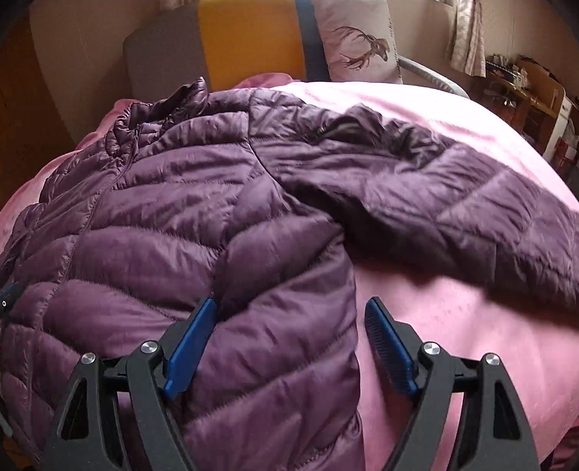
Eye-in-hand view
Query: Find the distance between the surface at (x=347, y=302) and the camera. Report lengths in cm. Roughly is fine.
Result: Around 11 centimetres.
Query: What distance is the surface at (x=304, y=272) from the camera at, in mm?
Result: Roughly 114 millimetres from the viewpoint.
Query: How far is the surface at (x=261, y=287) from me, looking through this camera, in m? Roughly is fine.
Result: I'd say 0.11 metres.
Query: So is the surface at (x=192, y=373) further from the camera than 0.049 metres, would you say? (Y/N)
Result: Y.
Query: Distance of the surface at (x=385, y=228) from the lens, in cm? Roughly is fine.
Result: It's 12 centimetres away.
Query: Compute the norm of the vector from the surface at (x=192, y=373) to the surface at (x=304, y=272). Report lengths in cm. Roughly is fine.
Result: approx 7 centimetres
